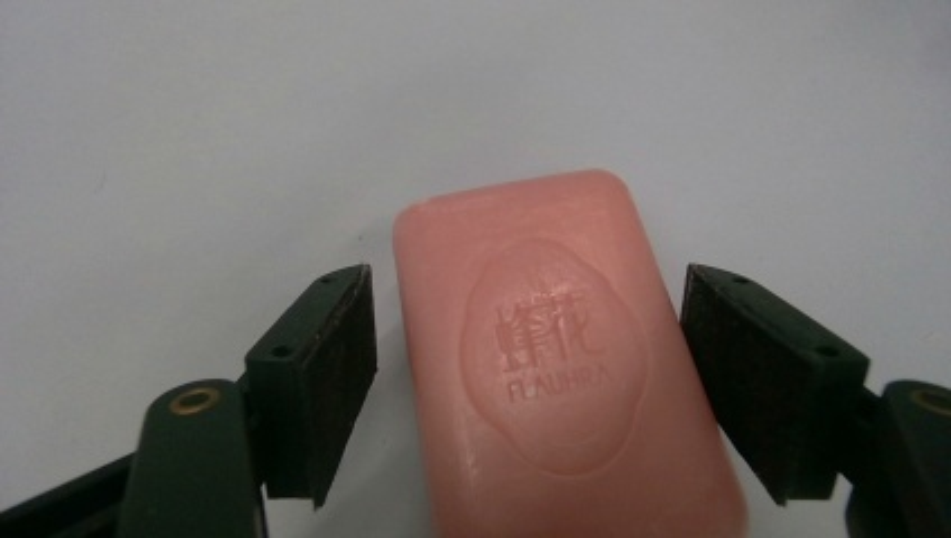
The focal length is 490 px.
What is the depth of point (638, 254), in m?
0.096
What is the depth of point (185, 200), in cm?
13.8
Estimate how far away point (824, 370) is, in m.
0.062
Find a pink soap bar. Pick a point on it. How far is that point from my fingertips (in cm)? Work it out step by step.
Where the fingertips would meet: pixel (517, 301), depth ≈ 11.4 cm
Pink soap bar: pixel (573, 447), depth ≈ 8.1 cm
Forward = object depth − fingertip depth = 8.1 − 11.4 = -3.3 cm
Right of the fingertips ≈ 0.7 cm
Down from the fingertips ≈ 2.2 cm
Total distance = √(forward² + right² + down²) = √((-3.3)² + 0.7² + 2.2²) = 4.0 cm
